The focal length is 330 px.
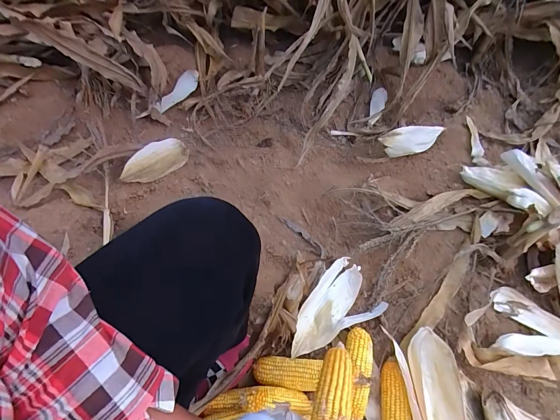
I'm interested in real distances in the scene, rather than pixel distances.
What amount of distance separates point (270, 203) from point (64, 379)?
58.2 cm

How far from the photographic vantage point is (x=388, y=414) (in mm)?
598

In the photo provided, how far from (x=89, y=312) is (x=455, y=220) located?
772 mm

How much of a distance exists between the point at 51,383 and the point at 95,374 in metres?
0.03

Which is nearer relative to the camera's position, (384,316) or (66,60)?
(384,316)

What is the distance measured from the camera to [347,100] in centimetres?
109.1

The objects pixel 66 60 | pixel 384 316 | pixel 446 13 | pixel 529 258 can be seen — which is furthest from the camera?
pixel 66 60

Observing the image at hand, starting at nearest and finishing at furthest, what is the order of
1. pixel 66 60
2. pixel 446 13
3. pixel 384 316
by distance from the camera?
pixel 384 316 → pixel 446 13 → pixel 66 60

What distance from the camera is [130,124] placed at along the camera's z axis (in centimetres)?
101.5

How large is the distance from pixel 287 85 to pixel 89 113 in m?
0.62

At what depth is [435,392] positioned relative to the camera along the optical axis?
63.6 centimetres

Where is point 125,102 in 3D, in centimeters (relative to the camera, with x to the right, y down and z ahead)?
(-47.8, -33.3, 102.1)

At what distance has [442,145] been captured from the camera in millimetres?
978

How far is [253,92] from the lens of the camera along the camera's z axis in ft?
3.36

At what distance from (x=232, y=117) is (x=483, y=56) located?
3.055 feet

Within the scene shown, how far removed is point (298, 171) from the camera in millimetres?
889

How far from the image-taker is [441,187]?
878 mm

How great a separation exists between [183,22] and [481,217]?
3.427 ft

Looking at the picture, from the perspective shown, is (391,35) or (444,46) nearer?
(444,46)

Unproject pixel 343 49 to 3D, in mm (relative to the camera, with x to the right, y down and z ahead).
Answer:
(197, -498, 1030)

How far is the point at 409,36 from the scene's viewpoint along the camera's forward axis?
100.1 cm

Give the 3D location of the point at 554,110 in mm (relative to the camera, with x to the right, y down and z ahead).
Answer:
(926, -336, 1116)

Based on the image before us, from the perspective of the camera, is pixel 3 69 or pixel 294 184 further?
pixel 3 69
